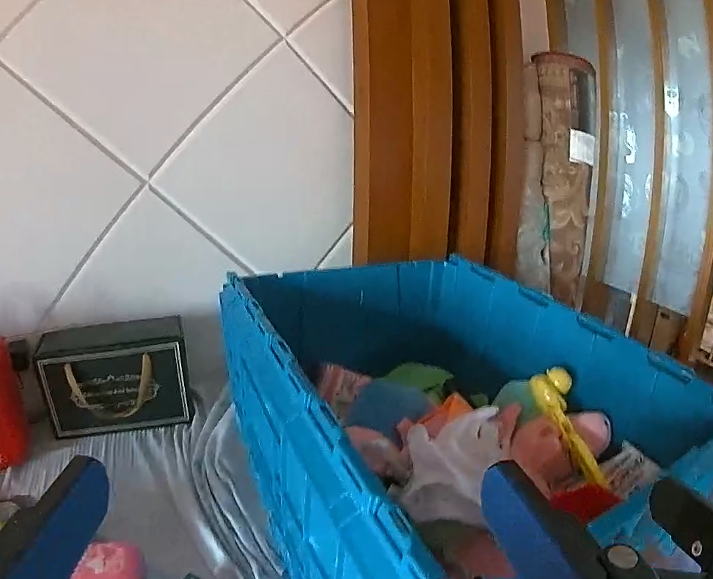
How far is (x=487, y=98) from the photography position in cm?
98.1

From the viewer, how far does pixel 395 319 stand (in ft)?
2.479

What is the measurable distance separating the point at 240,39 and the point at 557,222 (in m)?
0.961

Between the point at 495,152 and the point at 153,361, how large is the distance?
0.914 m

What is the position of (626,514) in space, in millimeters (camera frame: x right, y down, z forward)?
(171, 130, 215)

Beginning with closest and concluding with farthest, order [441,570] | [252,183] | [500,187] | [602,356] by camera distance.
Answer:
[441,570] → [602,356] → [252,183] → [500,187]

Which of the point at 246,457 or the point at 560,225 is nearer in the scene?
the point at 246,457

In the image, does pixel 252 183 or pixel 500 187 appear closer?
pixel 252 183

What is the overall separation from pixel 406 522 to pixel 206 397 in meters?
0.702

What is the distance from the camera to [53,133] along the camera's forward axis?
628 millimetres

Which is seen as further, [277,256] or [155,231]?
[277,256]

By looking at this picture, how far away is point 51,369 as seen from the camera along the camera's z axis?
614mm

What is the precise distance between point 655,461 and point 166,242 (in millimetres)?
855

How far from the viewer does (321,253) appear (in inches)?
39.79

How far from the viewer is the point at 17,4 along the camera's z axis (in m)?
0.507

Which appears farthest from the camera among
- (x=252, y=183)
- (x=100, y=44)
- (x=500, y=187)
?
(x=500, y=187)

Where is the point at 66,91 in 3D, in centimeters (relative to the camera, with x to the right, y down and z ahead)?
(-49.1, -36.6, 62.0)

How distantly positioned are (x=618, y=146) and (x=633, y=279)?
444 mm

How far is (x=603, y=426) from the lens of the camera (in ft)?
1.439

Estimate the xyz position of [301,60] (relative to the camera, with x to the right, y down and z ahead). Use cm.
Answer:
(-9.9, -48.3, 85.8)

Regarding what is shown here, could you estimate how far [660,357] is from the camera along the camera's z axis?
0.412 meters

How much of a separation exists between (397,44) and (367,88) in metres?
0.130

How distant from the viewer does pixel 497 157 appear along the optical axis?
3.511 feet
